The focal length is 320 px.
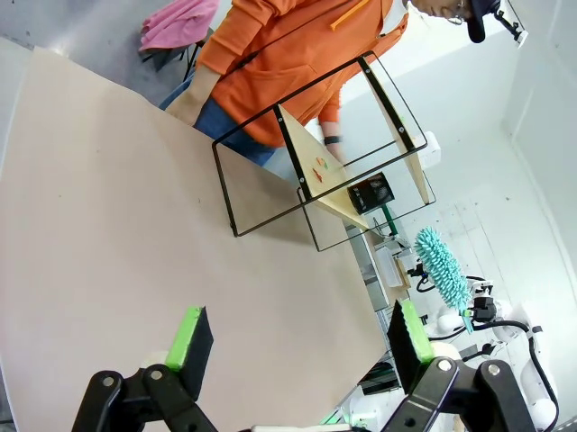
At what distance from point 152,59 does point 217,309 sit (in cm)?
235.5

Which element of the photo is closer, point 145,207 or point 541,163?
point 145,207

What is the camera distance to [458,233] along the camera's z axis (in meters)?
3.696

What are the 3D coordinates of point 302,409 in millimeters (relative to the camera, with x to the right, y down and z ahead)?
(13, 309, 511)

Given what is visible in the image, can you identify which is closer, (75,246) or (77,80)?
(75,246)

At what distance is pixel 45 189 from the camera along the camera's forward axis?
0.273 meters

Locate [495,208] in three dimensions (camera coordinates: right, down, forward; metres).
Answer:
(2.457, -0.295, 3.470)

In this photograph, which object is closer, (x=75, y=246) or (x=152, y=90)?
(x=75, y=246)

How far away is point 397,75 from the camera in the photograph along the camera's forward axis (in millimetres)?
2490

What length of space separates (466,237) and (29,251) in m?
4.123

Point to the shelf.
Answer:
(325, 172)

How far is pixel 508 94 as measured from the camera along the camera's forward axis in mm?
2955

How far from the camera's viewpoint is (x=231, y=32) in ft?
1.884

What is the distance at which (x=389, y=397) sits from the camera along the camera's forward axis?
1006 millimetres

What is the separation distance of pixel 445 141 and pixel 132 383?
436.1 cm

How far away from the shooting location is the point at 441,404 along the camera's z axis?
0.259 ft

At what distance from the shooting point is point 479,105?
3.124 metres

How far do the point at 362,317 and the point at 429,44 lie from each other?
2.334 metres
